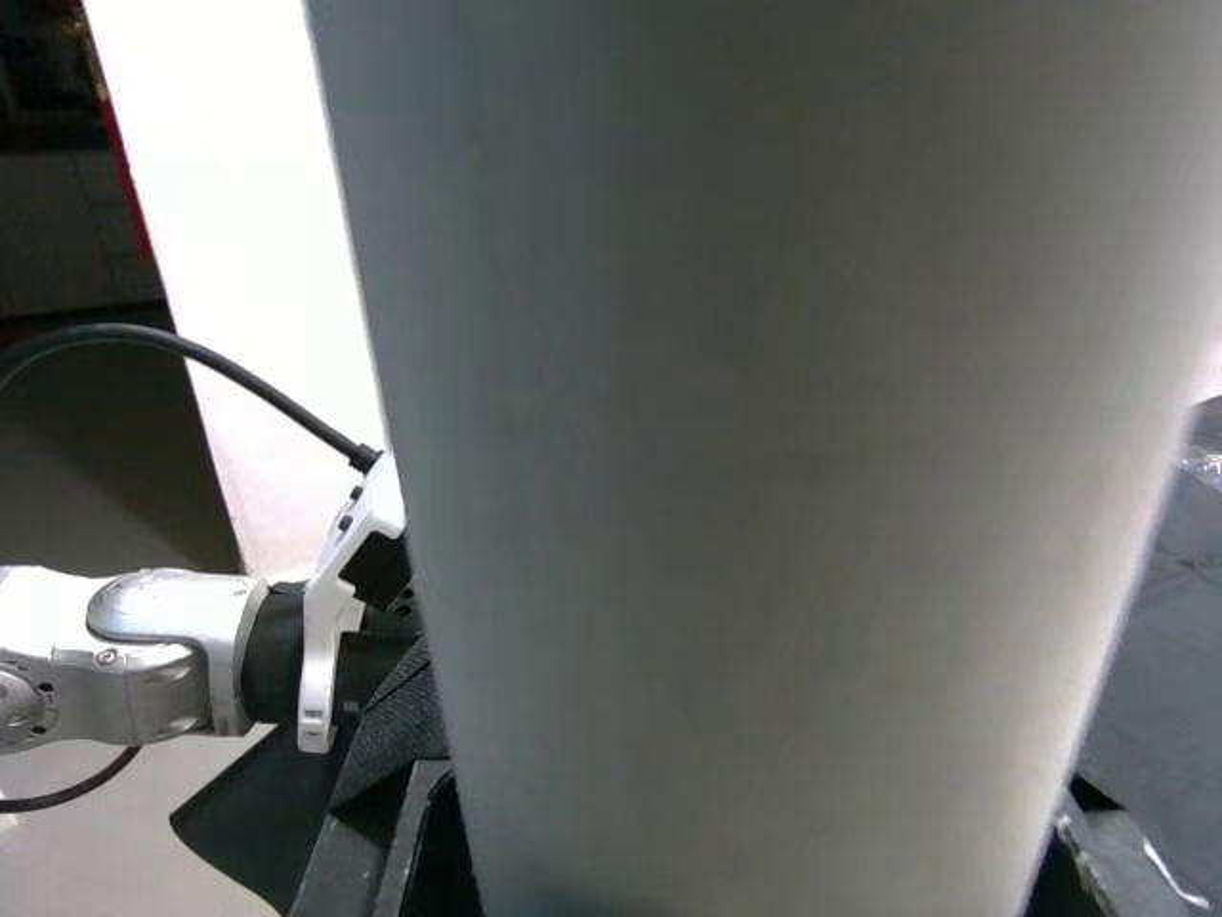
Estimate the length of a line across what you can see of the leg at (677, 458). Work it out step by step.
True span ≈ 5.2 cm
Opposite edges: (398, 458), (1173, 458)
Span in the image = 1173 − 398 = 775 px
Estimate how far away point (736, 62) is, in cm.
3.7
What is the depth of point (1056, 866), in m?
0.064
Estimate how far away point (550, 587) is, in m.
0.051
